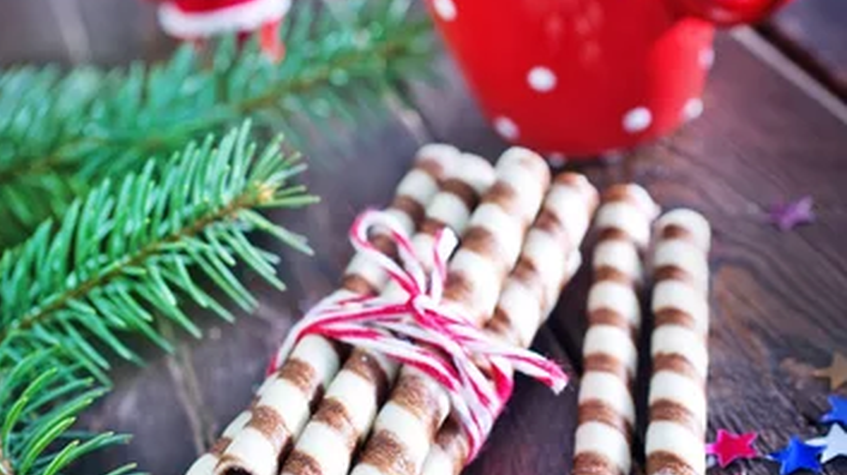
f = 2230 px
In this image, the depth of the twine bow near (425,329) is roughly 455 mm.
